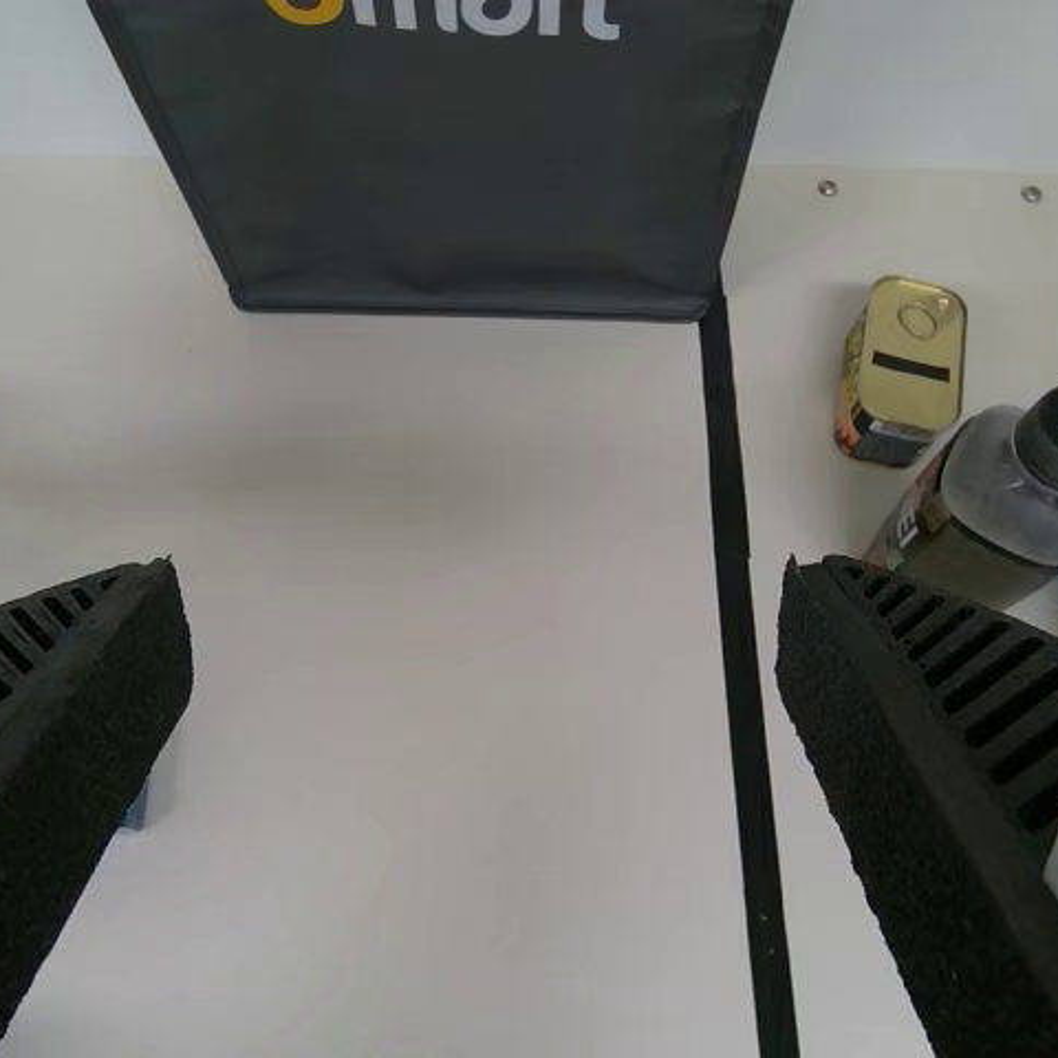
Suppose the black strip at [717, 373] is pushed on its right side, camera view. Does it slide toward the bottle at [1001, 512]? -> No.
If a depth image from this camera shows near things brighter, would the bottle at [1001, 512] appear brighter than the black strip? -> Yes.
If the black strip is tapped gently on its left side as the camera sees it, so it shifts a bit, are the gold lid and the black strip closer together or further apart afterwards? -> Closer together.
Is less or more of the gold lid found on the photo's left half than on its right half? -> Less.
